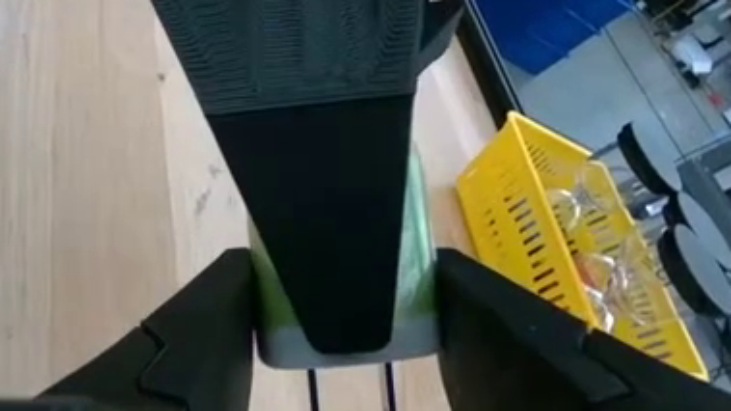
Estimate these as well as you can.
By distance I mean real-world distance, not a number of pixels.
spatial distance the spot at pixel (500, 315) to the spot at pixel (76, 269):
16 cm
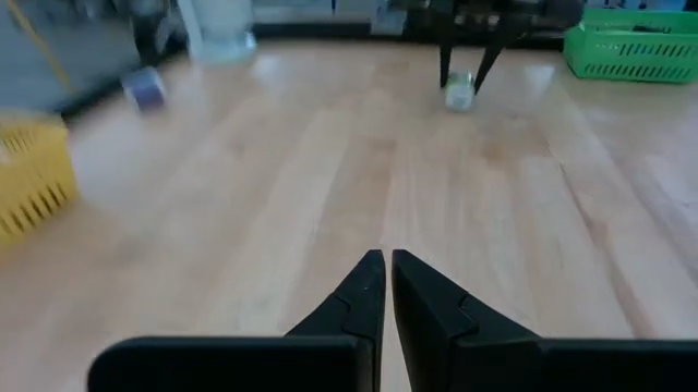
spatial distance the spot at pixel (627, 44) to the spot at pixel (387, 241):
39 cm
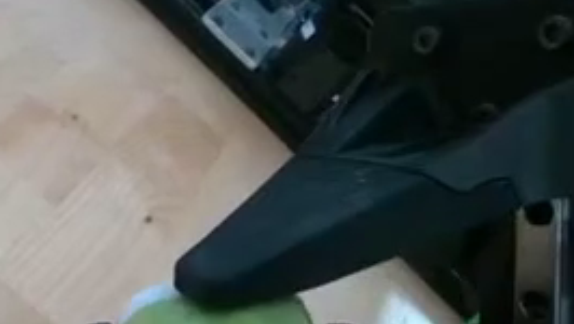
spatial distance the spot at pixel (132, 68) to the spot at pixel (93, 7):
5 cm
